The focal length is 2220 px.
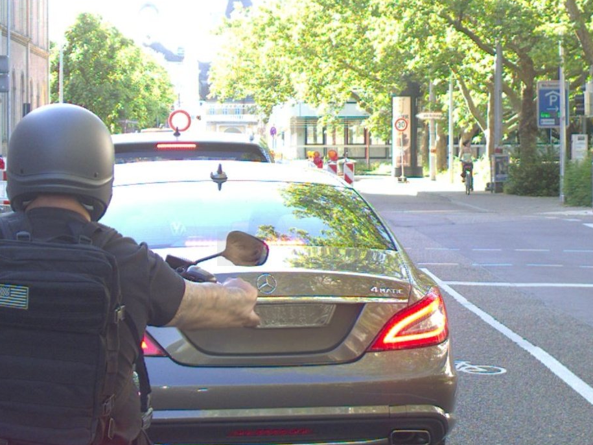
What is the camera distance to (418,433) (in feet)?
28.8

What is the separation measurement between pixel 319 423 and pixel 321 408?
0.23 ft

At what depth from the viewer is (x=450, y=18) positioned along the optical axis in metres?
78.0

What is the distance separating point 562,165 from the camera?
234 ft

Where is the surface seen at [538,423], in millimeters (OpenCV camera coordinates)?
(1342, 1109, 12373)

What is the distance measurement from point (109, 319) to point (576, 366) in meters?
10.9

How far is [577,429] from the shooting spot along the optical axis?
475 inches

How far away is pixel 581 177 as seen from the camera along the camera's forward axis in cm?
6111

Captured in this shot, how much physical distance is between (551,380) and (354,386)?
6074 millimetres

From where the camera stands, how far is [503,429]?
39.5ft

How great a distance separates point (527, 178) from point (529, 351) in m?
57.5

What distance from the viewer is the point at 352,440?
8.74 m

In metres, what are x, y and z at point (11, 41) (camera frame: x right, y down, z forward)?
(-9.96, -6.27, 77.43)

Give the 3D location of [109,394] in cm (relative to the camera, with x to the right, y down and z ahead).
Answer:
(-41, 38, 490)

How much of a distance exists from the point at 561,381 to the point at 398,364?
19.4 ft

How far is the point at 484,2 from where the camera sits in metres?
69.6

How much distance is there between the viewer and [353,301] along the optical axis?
8.88m

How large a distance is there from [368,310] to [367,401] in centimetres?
36
